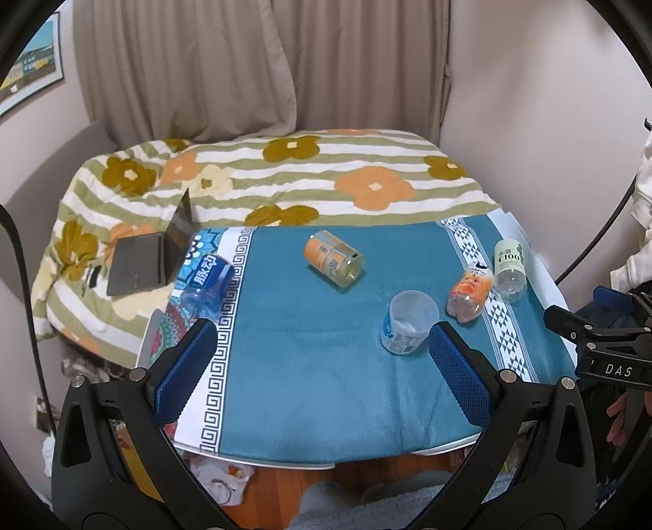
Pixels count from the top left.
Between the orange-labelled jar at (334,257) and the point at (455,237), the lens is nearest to the orange-labelled jar at (334,257).
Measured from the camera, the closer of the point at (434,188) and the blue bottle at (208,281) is the blue bottle at (208,281).
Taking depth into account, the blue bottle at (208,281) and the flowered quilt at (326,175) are 712 mm apart.
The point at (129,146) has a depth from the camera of 1134 mm.
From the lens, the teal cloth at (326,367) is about 301 mm away.
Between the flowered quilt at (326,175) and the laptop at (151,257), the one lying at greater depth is the flowered quilt.
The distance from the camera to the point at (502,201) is 911 mm.
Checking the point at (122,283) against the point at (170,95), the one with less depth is the point at (122,283).
